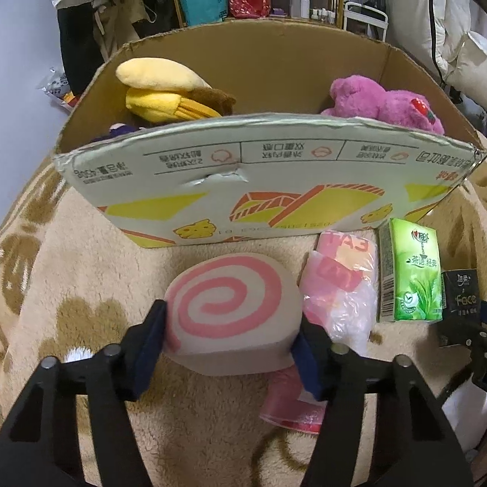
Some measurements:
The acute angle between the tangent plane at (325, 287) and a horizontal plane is 19°.
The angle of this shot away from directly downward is 26°.
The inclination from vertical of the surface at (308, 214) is 6°.
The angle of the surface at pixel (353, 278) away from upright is 72°.
